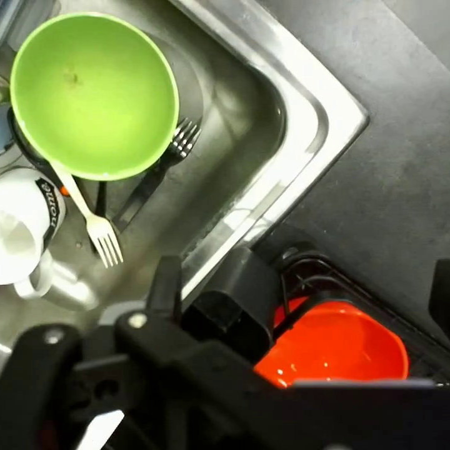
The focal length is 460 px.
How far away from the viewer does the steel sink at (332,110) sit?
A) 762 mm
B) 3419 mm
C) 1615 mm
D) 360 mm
D
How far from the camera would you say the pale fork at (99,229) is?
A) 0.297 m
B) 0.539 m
B
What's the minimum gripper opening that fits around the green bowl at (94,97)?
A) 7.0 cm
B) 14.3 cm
B
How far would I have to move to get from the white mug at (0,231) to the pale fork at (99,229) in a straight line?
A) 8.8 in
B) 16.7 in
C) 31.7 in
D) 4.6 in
D
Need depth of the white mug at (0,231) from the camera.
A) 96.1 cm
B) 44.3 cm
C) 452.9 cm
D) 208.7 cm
B
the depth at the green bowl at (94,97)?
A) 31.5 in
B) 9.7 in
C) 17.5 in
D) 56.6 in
C
